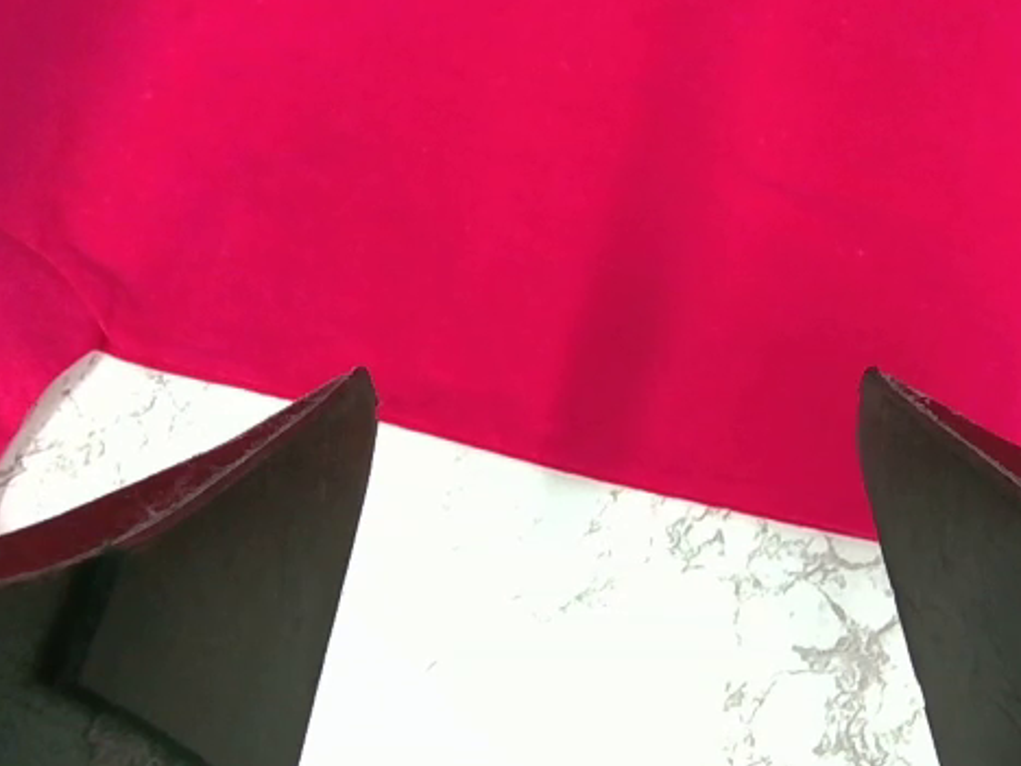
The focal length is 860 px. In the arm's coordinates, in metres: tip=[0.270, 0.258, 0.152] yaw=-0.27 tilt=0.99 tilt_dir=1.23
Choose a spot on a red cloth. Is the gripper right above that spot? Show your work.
Red cloth: pixel (616, 99)
Where the gripper would land: (573, 389)
Offset right in the picture: about 0.014 m
Offset up in the picture: about 0.098 m
Picture right, in the arm's axes = (cos(yaw), sin(yaw)) = (cos(-0.27), sin(-0.27)) = (0.964, -0.267)
Picture up, in the arm's axes = (-sin(yaw), cos(yaw)) = (0.267, 0.964)
Move = offset right * picture right + offset up * picture up = 0.014 * (0.964, -0.267) + 0.098 * (0.267, 0.964) = (0.040, 0.091) m
Target = tip + move = (0.270, 0.258) + (0.040, 0.091) = (0.310, 0.349) m
Length of the move = sqrt(0.040^2 + 0.091^2) = 0.099 m
Lined up (within 0.02 m)? 0.099 >= 0.02, so no
